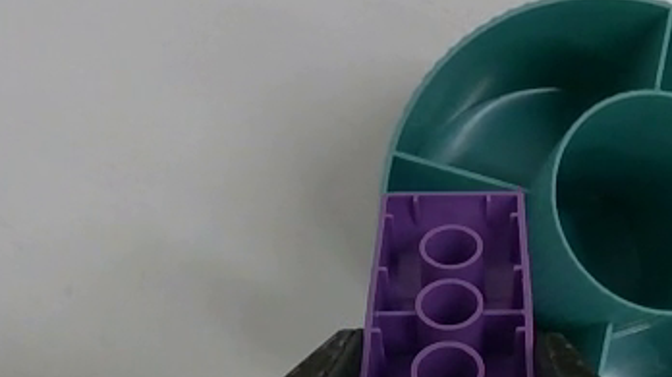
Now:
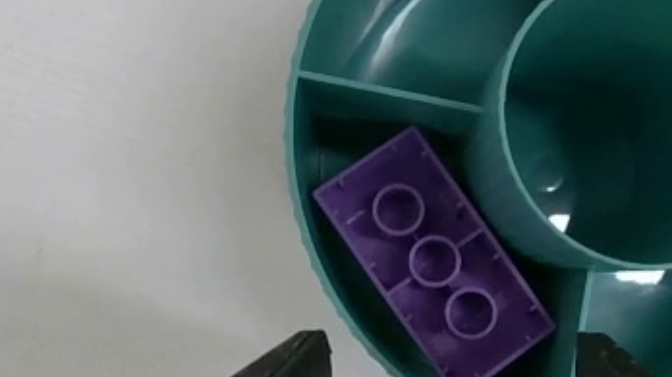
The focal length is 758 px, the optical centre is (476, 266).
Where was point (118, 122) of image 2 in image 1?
[227, 184]
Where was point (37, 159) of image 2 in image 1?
[157, 205]
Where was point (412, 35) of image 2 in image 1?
[473, 140]
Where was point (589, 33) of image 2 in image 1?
[616, 141]
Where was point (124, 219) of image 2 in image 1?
[218, 261]
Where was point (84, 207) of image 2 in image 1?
[187, 248]
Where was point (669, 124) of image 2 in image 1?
out of view
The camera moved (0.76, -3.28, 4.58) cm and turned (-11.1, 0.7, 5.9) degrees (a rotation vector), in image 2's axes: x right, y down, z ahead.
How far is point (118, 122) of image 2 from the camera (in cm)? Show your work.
In image 1: (227, 184)
Lens distortion: small
With the camera's turn undone = (227, 184) rotated by (11.1, -0.7, -5.9) degrees = (192, 58)
Shift in x = 192 - 118 = 74 px
Pixels from centre = 192 - 476 = -284 px
Depth = (focal length * move right - pixels from centre * move ahead) / shift = (758 * 0.76 - (-284) * 4.58) / 74 = (576.08 - (-1300.72)) / 74 = 1876.8 / 74 = 25.4 cm
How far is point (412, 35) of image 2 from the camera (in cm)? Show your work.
In image 1: (473, 140)
Lens distortion: small
With the camera's turn undone = (473, 140) rotated by (11.1, -0.7, -5.9) degrees = (442, -16)
Shift in y = -16 - 35 = -51 px
Pixels from centre = -16 - 266 = -282 px
Depth = (focal length * move down - pixels from centre * move ahead) / shift = (758 * (-3.28) - (-282) * 4.58) / (-51) = (-2486.24 - (-1291.56)) / (-51) = -1194.68 / (-51) = 23.4 cm
